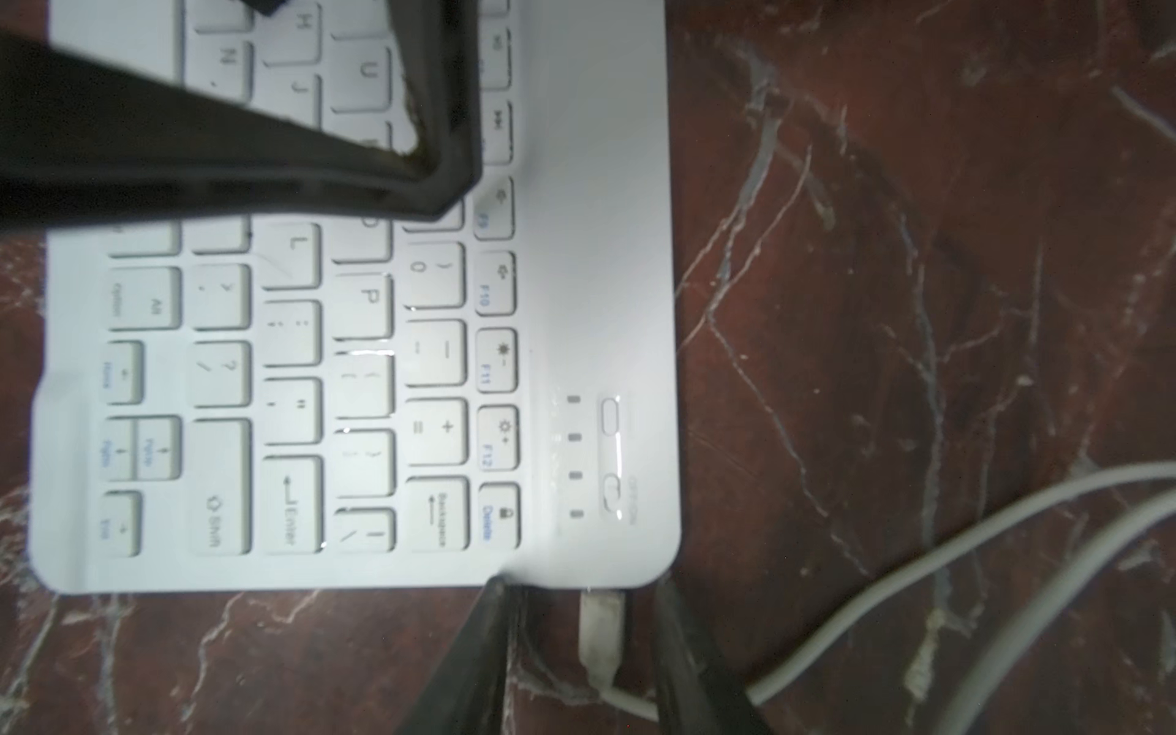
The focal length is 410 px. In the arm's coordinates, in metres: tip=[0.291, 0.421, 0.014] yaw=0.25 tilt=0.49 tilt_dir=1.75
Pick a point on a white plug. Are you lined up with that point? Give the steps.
White plug: at (601, 631)
Spot straight below the gripper: (580, 597)
Gap right in the picture ≈ 0.006 m
Gap up in the picture ≈ -0.007 m
Picture right, in the arm's axes = (cos(yaw), sin(yaw)) = (cos(0.25), sin(0.25)) = (0.969, 0.247)
Picture up, in the arm's axes = (-sin(yaw), cos(yaw)) = (-0.247, 0.969)
Move = gap right * picture right + gap up * picture up = 0.006 * (0.969, 0.247) + (-0.007) * (-0.247, 0.969) = (0.008, -0.005) m
Target = tip + move = (0.291, 0.421) + (0.008, -0.005) = (0.299, 0.416) m
Length of the move = sqrt(0.008^2 + (-0.005)^2) = 0.009 m
Lined up (within 0.02 m)? 0.009 < 0.02, so yes
